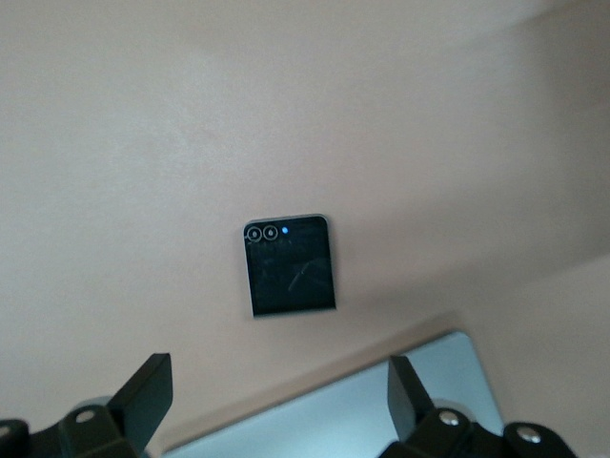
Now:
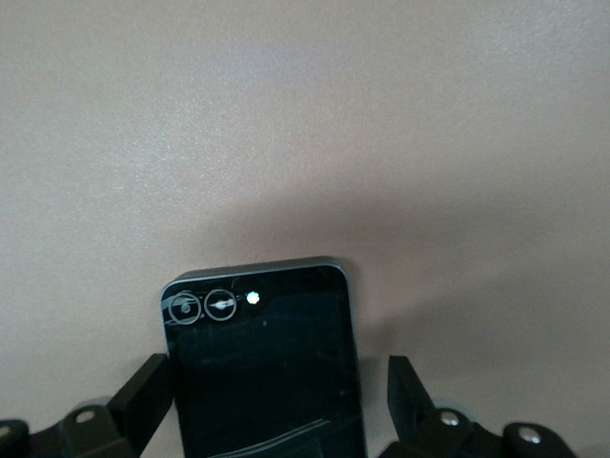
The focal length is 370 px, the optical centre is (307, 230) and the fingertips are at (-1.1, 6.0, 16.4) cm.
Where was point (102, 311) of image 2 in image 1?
[208, 238]
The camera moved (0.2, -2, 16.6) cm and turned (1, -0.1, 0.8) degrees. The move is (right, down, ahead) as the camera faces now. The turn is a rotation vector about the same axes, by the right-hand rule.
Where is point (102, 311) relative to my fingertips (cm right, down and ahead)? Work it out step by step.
Same point in image 1: (208, 238)
Lens distortion: small
Without the rotation = (208, 238) rotated by (-1, 0.1, -0.8) degrees = (209, 246)
Shift in x = 209 − 102 = 107 px
Pixels from centre = 209 − 307 = -98 px
Depth = (focal length × move right − pixels from centre × move ahead) / shift = (370 × 0.2 − (-98) × 16.6) / 107 = (74 − (-1626.8)) / 107 = 1700.8 / 107 = 15.9 cm
Right of the camera = (x − centre x) × depth / focal length = (102 − 307) × 15.9 / 370 = -8.8 cm
Down from the camera = (y − centre y) × depth / focal length = (311 − 230) × 15.9 / 370 = 3.5 cm
Offset = (right, down, depth) − fingertips = (-8.8, 3.5, 15.9) − (-1.1, 6.0, 16.4) = (-7.7, -2.5, -0.5) cm
Between the fingers? no
